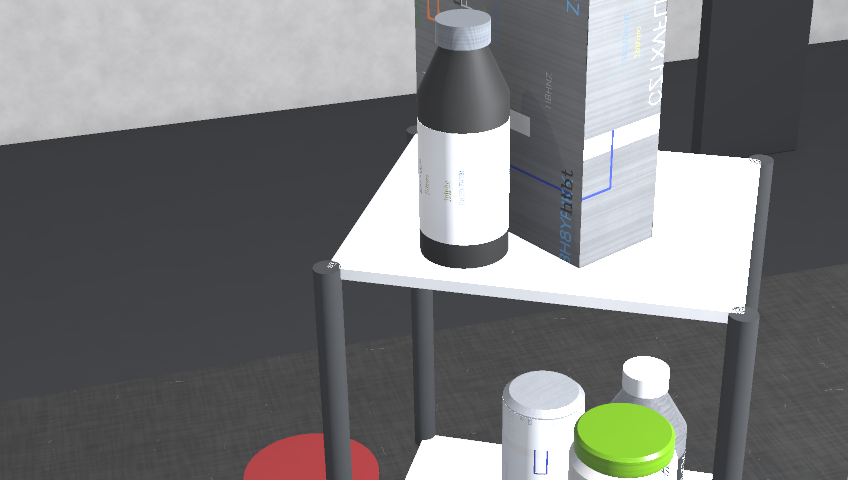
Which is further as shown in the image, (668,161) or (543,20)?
(668,161)

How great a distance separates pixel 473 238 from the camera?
0.767 m

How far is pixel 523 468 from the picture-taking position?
2.908ft

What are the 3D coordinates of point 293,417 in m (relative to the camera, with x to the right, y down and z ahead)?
(-0.105, 0.143, 1.107)

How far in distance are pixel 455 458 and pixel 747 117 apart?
234.6cm

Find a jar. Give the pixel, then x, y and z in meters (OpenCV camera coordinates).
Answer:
[622, 445], at (0.119, 0.123, 0.824)

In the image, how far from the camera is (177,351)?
2.563m

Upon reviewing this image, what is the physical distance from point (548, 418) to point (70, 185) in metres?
2.529

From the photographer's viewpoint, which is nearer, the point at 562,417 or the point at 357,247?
the point at 357,247

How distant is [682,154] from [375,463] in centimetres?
33.6

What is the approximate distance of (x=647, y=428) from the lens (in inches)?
33.02

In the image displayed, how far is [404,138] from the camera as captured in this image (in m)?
3.418

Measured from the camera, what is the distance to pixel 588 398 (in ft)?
3.683

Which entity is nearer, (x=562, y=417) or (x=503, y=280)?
(x=503, y=280)

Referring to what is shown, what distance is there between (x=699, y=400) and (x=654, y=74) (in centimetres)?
43.7

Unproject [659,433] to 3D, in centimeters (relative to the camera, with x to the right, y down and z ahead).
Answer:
(14.3, 11.7, 83.4)

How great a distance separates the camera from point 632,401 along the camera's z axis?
0.886 metres

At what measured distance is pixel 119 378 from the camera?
8.155 feet
